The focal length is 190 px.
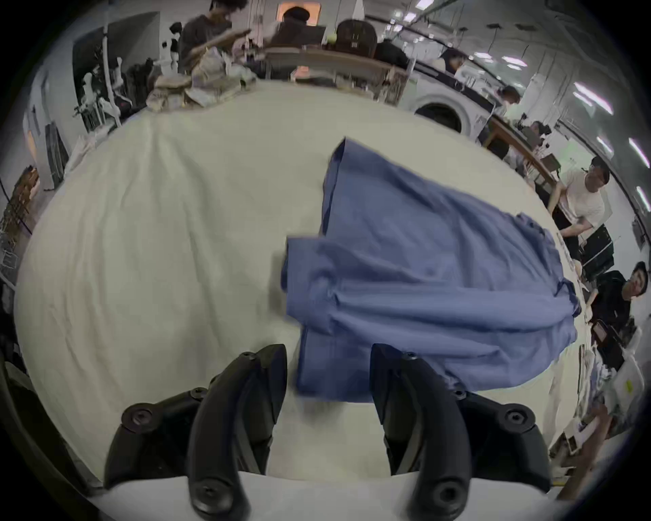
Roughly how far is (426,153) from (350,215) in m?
0.299

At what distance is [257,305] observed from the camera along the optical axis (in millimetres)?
131

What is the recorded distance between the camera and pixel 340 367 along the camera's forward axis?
119 millimetres

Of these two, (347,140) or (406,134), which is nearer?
(347,140)

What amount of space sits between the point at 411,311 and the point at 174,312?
18.6cm

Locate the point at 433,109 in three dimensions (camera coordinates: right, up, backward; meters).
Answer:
(0.653, 0.919, -0.808)

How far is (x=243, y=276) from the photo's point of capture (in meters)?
0.140

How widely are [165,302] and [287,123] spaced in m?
0.330

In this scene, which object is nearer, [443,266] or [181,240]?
[181,240]

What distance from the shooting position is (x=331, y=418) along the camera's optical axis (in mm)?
103

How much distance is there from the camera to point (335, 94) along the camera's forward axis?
0.497 m

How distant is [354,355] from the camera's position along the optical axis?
12.7 centimetres

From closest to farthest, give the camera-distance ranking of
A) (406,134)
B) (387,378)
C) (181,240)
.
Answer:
(387,378) < (181,240) < (406,134)

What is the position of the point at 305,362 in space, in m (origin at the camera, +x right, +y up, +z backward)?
(-0.014, -0.068, -0.117)

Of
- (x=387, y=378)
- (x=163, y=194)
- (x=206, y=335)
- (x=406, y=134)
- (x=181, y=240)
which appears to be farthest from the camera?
(x=406, y=134)

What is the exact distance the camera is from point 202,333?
11.3cm

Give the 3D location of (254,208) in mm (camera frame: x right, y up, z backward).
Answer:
(-69, 50, -173)

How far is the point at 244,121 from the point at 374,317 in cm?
37.2

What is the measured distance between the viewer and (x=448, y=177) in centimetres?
29.0

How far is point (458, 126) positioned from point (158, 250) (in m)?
1.497

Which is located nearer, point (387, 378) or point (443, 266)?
point (387, 378)

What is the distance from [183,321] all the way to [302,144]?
0.862 ft

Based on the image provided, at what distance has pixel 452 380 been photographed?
0.130m
